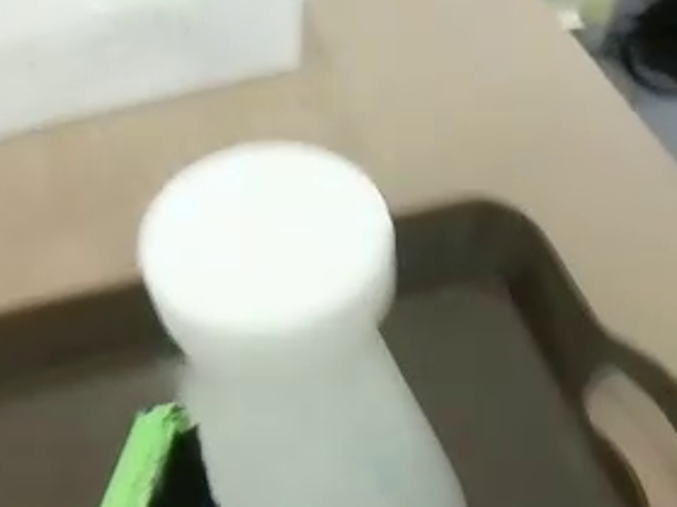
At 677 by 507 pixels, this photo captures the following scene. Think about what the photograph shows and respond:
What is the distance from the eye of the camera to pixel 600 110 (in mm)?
460

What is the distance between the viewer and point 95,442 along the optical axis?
342mm

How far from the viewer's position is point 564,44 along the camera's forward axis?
1.643 ft

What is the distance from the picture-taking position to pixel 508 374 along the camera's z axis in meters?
0.352

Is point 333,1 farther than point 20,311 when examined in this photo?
Yes

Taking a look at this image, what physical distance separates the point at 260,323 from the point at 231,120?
1.052ft

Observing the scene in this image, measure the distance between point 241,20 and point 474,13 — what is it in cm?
15.5

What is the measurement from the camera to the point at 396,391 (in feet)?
0.723

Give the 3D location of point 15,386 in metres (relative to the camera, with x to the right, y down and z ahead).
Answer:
(-0.139, 0.058, 0.359)

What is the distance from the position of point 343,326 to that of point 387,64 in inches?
13.74

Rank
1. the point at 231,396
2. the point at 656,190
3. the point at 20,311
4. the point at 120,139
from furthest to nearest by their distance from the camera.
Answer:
the point at 120,139
the point at 656,190
the point at 20,311
the point at 231,396

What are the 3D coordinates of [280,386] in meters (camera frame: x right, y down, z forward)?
(-0.012, 0.027, 0.178)

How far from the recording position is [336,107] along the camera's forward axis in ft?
1.551

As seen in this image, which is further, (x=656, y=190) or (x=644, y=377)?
(x=656, y=190)

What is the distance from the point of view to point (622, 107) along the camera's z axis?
0.461 meters

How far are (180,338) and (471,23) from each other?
39.5 centimetres

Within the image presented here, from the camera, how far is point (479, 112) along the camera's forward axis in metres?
0.465

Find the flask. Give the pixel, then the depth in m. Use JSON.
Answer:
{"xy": [299, 408], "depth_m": 0.186}
